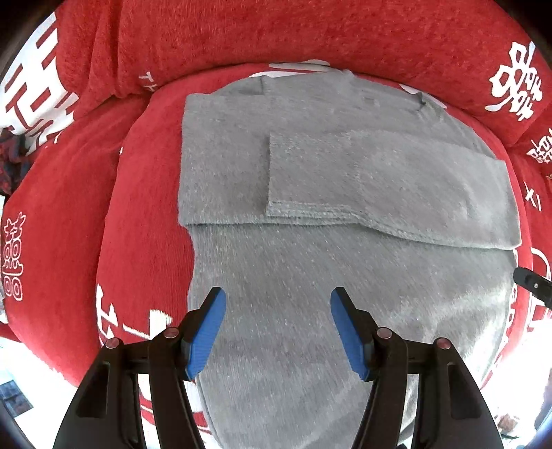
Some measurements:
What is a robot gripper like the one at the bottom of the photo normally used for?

It is used for grasping and moving objects.

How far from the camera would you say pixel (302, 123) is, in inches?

7.2 in.

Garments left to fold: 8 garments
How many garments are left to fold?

There are 8 garments left to fold.

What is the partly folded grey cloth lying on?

The grey cloth is lying on red fabric with white patterns.

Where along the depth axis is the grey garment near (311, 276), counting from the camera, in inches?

6.2 in.

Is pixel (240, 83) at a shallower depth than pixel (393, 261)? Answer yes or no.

No.

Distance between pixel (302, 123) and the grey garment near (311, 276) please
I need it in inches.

5.5 in.

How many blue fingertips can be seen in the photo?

Two blue fingertips

